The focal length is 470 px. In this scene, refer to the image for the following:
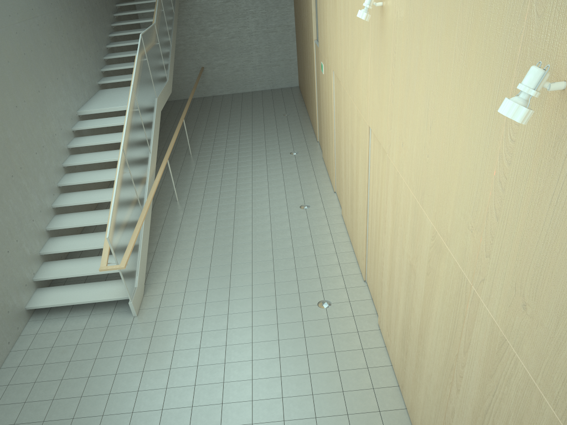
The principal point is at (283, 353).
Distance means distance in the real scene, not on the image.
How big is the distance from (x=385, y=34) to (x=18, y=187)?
17.4 ft

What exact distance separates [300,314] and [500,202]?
3.90 m

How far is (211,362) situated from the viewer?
18.2ft

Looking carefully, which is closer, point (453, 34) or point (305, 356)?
point (453, 34)

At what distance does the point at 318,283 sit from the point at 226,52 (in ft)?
39.7

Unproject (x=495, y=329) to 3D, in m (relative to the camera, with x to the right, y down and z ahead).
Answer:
(1.12, -0.13, 2.48)

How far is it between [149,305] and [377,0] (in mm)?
4371

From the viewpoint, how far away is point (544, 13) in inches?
69.8

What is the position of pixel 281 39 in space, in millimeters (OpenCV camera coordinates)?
(-78, -9825, 14726)

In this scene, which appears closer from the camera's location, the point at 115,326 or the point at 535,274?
the point at 535,274

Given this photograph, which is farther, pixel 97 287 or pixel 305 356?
pixel 97 287

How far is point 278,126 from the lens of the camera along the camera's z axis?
488 inches

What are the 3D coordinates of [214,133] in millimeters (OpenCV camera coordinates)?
(-1842, -5839, 12469)

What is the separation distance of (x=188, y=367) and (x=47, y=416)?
1594mm

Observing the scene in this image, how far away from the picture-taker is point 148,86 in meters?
8.36

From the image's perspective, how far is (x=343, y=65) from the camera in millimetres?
6393

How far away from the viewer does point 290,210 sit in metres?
8.46

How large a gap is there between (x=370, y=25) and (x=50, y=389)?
5.13m

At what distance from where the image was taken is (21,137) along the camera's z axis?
686 cm

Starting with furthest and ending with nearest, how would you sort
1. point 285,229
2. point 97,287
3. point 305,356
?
point 285,229, point 97,287, point 305,356

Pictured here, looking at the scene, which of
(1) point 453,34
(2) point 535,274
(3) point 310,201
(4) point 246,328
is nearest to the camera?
(2) point 535,274

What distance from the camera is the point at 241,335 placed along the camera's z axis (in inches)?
231

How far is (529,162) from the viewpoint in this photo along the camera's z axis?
199cm
